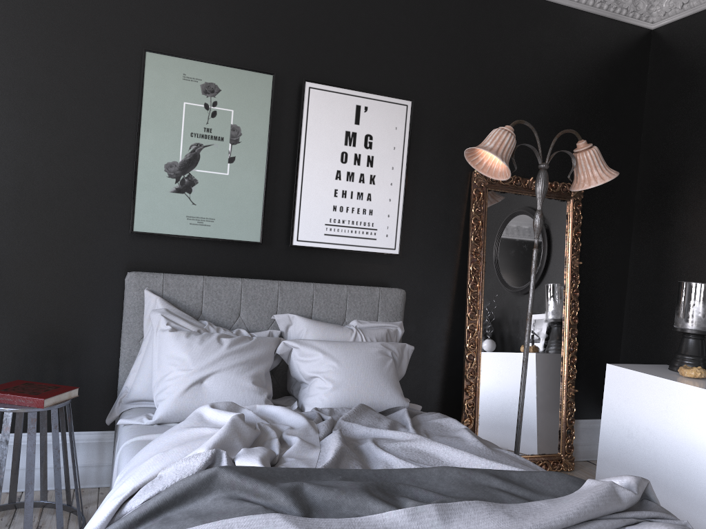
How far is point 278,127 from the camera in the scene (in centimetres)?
392

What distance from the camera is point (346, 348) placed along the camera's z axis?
3498 mm

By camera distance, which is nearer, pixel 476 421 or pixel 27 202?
pixel 27 202

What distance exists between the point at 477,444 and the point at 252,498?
1.23m

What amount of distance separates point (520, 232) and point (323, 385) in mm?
2078

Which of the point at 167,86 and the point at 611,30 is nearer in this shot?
the point at 167,86

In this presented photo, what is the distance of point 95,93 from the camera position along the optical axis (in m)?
3.53

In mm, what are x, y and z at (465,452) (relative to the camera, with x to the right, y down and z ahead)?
(460, 724, 2509)

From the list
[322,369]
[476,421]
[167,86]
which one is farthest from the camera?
[476,421]

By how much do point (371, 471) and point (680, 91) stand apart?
161 inches

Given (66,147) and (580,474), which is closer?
(66,147)

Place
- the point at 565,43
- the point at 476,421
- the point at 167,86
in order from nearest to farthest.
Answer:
the point at 167,86
the point at 476,421
the point at 565,43

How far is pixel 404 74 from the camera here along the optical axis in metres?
4.21

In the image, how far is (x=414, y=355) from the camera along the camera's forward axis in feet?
14.3

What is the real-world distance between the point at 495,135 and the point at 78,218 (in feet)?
8.19

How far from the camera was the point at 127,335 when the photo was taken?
11.6 ft

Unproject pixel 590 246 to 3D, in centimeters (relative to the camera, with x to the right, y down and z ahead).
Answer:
(189, -24, 487)

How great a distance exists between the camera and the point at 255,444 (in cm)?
248

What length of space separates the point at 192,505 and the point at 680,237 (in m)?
4.14

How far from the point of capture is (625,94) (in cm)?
490

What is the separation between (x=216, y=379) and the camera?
3.11 metres

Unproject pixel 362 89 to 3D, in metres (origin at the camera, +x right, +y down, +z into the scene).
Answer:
(0.07, -1.26, 4.10)

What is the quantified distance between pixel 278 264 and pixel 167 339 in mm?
978
